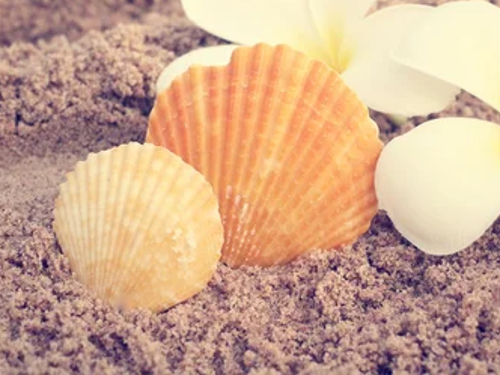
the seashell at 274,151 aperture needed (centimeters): 5.1
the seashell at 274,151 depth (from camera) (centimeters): 25.5
